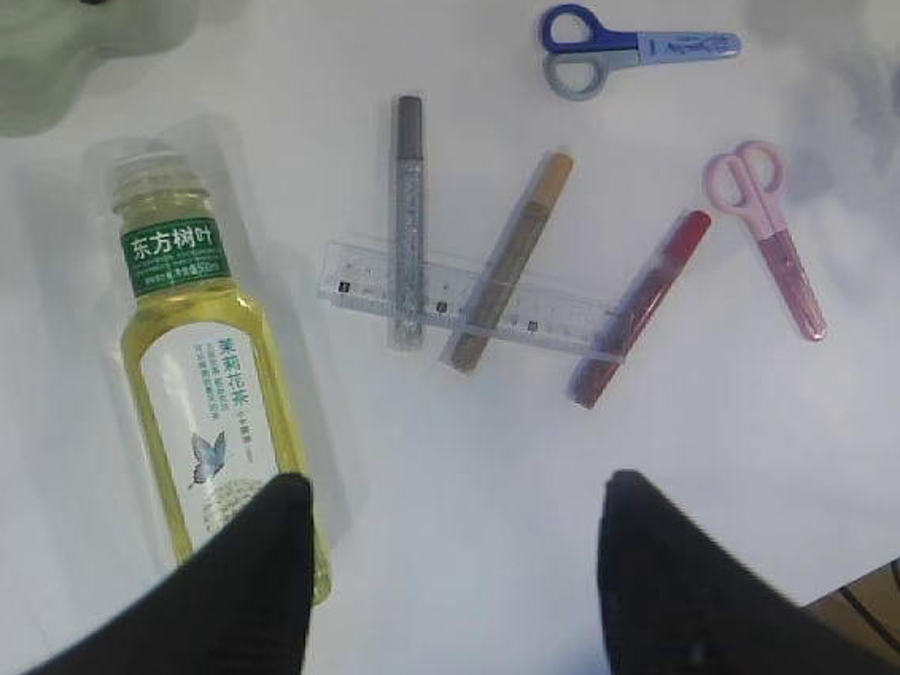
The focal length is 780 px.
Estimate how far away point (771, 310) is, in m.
0.463
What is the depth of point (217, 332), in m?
0.324
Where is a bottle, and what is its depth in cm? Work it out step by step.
Location: (205, 374)
Opposite edges: (127, 367), (271, 328)
Size in the image = sqrt((271 - 127)**2 + (367 - 328)**2) = 149 px
Physical size ~ 6.0 cm
Depth = focal length * physical size / size in the image = 780 * 6.0 / 149 = 31.4 cm
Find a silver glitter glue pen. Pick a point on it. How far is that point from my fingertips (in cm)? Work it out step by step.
Where the fingertips would meet: pixel (459, 525), depth ~ 12.0 cm
Silver glitter glue pen: pixel (409, 223), depth ~ 39.7 cm
Forward = object depth - fingertip depth = 39.7 - 12.0 = 27.7 cm
Right of the fingertips ~ -2.0 cm
Down from the fingertips ~ -8.1 cm
Distance = sqrt(forward**2 + right**2 + down**2) = sqrt(27.7**2 + (-2.0)**2 + (-8.1)**2) = 28.9 cm
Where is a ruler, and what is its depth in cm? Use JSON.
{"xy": [544, 318], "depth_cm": 41.6}
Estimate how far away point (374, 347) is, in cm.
40.1
